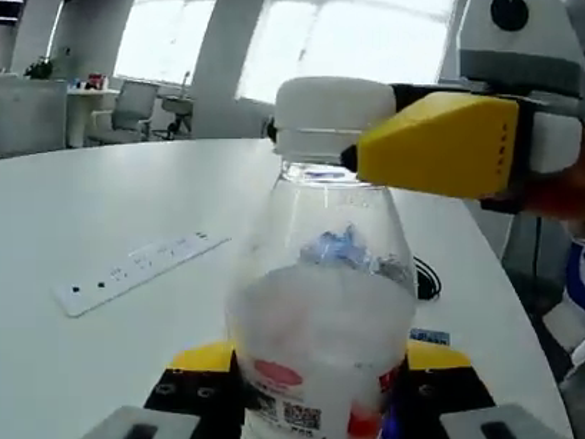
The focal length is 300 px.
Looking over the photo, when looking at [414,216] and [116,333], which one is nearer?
[116,333]

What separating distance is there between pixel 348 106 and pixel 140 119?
3.057m

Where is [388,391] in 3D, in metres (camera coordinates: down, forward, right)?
(0.056, 0.083, 0.030)

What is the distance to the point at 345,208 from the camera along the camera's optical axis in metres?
0.073

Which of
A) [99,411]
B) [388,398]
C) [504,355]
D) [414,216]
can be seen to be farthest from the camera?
[414,216]

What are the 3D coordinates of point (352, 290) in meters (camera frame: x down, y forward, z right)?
(0.018, 0.071, 0.015)

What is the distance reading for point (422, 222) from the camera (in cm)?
87.2

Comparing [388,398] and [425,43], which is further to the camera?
[425,43]

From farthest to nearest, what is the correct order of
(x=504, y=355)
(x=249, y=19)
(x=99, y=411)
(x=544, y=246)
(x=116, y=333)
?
1. (x=249, y=19)
2. (x=544, y=246)
3. (x=504, y=355)
4. (x=116, y=333)
5. (x=99, y=411)

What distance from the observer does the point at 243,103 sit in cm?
271.8

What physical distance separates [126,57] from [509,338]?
4.730m

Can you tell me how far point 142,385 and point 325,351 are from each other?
21.4 centimetres

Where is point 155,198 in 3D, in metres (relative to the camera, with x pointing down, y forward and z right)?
(-0.040, 0.552, -0.273)

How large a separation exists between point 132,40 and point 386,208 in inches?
182.60

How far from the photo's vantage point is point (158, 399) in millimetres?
70

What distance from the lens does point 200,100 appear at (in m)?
2.913

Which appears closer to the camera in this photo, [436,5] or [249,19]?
[436,5]

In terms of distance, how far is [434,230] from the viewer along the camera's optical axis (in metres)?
0.818

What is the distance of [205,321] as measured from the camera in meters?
0.299

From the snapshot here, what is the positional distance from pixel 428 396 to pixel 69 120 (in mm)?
3867

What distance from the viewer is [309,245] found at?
0.241 ft

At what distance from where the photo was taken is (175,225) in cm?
47.4

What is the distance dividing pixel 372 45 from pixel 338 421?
8.659 ft
